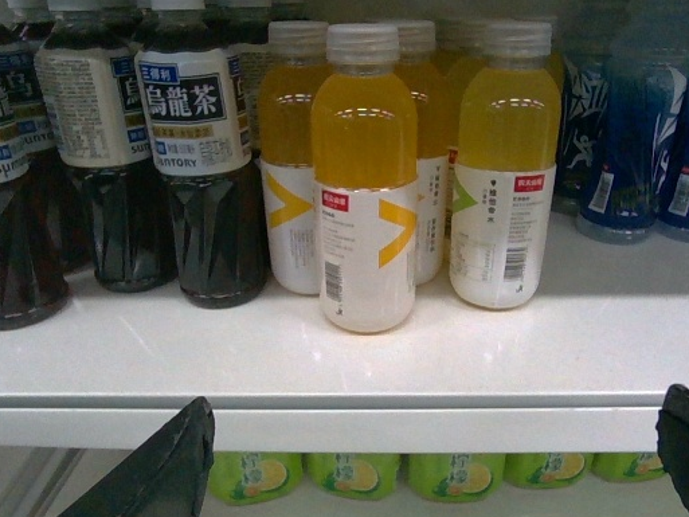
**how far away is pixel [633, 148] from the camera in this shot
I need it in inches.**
17.2 inches

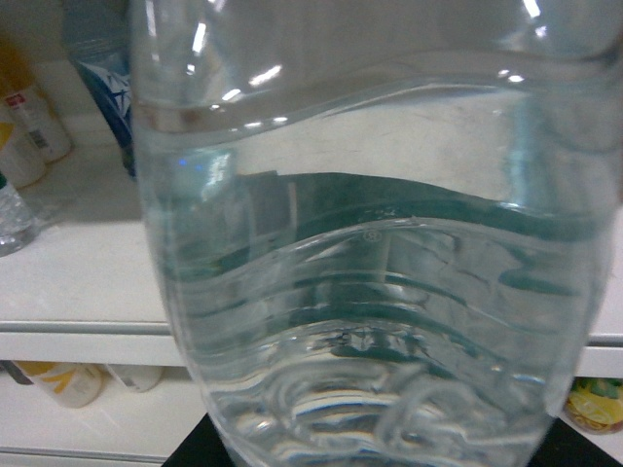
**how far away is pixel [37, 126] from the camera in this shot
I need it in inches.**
20.9 inches

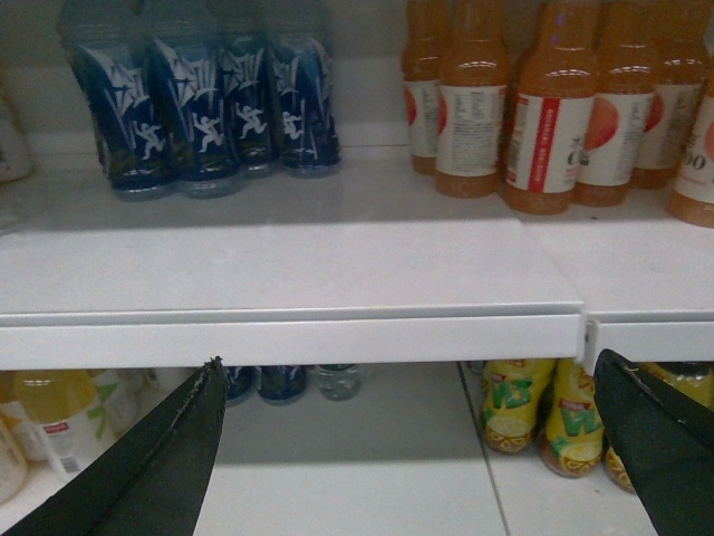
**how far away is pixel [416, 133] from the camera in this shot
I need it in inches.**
19.3 inches

